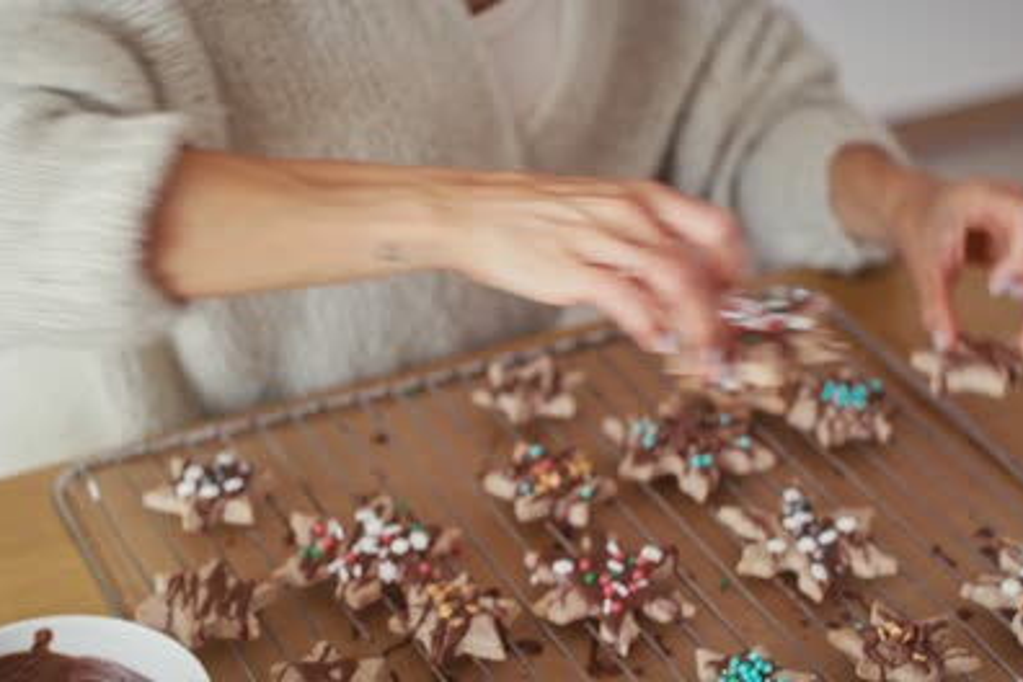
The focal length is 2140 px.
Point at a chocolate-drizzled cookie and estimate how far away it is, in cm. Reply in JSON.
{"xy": [807, 543], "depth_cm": 82.9}
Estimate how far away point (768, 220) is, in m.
1.078
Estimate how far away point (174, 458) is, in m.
0.899
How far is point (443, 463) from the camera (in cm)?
90.1
